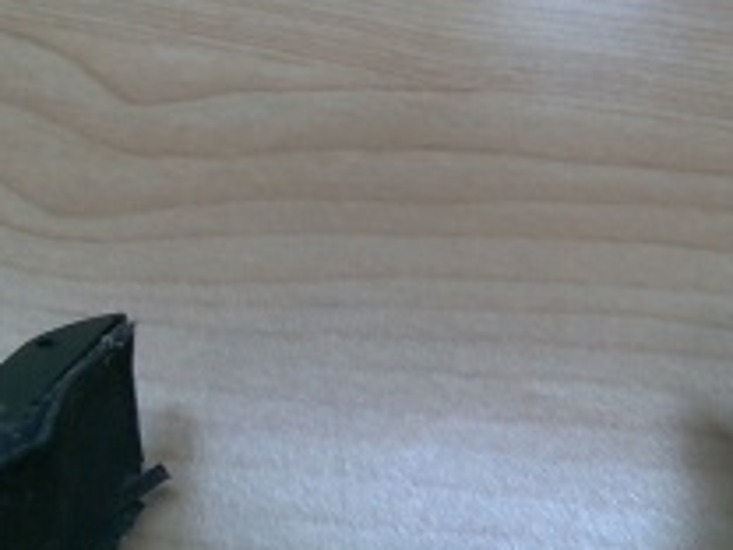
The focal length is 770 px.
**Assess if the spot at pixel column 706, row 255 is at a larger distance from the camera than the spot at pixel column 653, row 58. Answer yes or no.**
no

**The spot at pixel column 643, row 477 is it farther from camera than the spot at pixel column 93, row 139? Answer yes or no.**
no

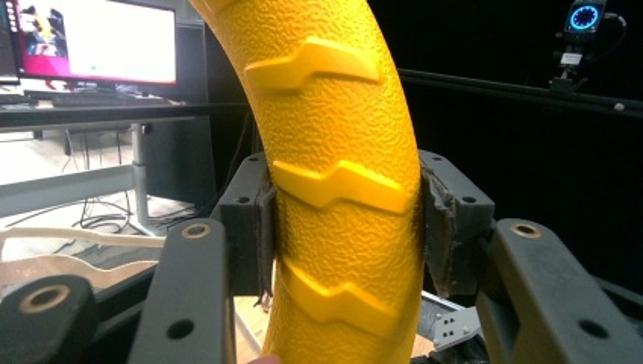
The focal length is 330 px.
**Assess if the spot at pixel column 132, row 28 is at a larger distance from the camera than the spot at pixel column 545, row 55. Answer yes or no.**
yes

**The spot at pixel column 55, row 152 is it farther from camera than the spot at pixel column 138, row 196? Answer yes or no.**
yes

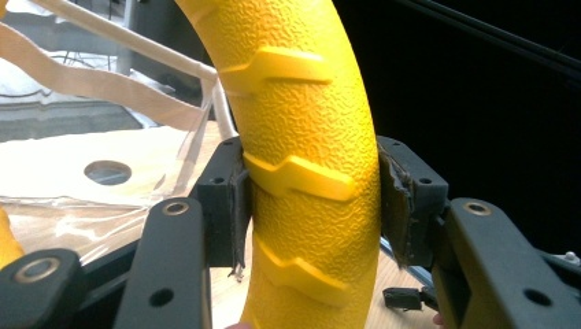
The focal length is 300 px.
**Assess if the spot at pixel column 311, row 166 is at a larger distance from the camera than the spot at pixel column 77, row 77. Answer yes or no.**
no

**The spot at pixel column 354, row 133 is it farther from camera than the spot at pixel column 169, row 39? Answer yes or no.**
no

